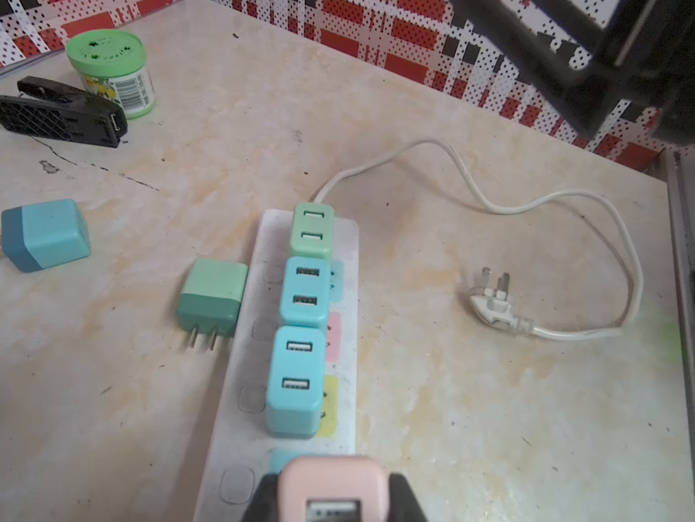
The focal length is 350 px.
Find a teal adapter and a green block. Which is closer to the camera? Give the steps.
Teal adapter: pixel (293, 412), depth ≈ 15.8 cm
Green block: pixel (210, 296), depth ≈ 23.1 cm
Depths: 15.8 < 23.1
Closer to the camera: teal adapter
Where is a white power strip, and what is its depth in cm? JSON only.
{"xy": [249, 453], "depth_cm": 18.2}
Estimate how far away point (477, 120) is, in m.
0.44
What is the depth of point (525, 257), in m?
0.32
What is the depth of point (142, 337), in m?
0.24
